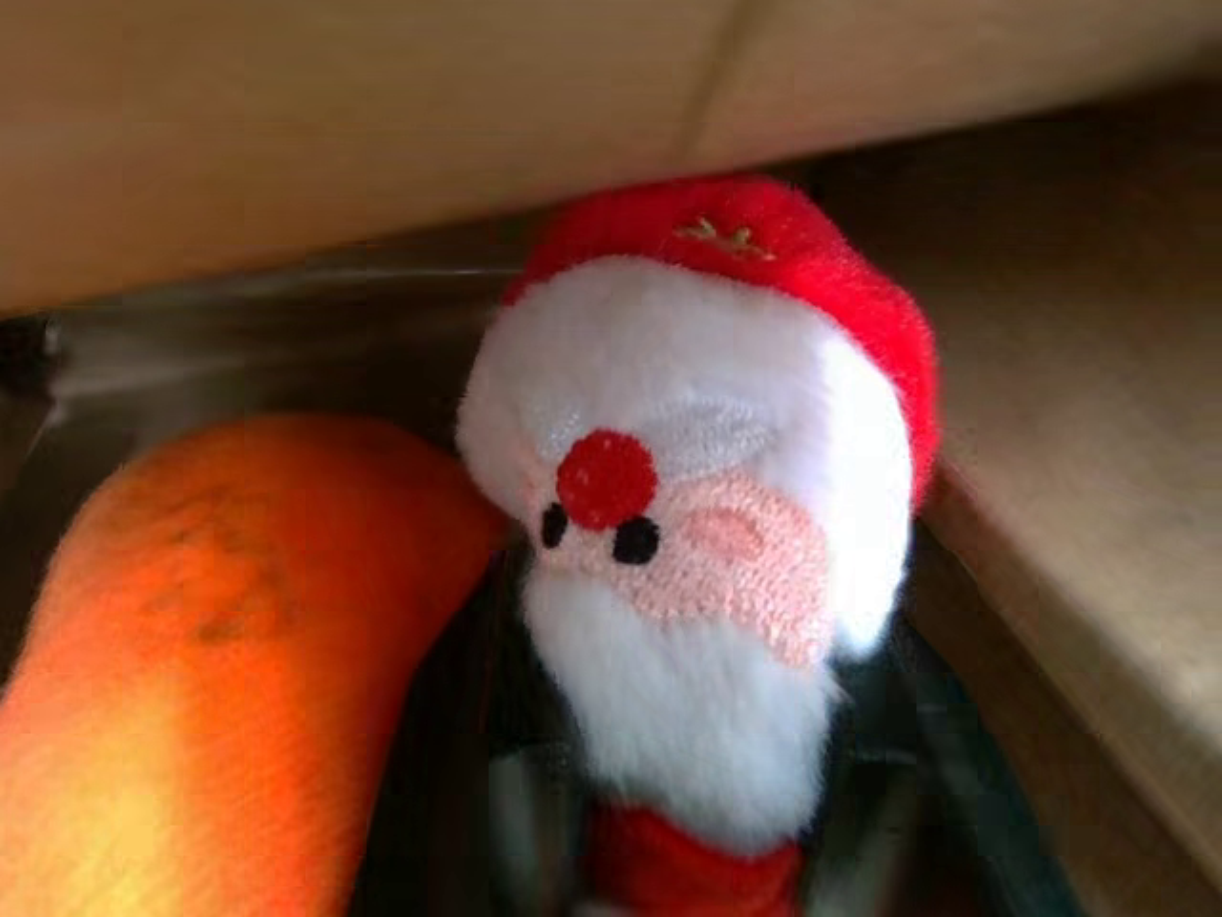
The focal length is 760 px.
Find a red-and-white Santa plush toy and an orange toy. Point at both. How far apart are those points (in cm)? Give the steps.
Red-and-white Santa plush toy: at (697, 411), depth ≈ 6.8 cm
Orange toy: at (249, 597), depth ≈ 8.1 cm
Gap across the image ≈ 5.1 cm
Depth gap = 8.1 − 6.8 = 1.3 cm
Distance = √(gap across the image² + depth gap²) = √(5.1² + 1.3²) = 5.3 cm
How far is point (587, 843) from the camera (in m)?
0.067
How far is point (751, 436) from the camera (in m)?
0.067
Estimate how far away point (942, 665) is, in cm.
7.1
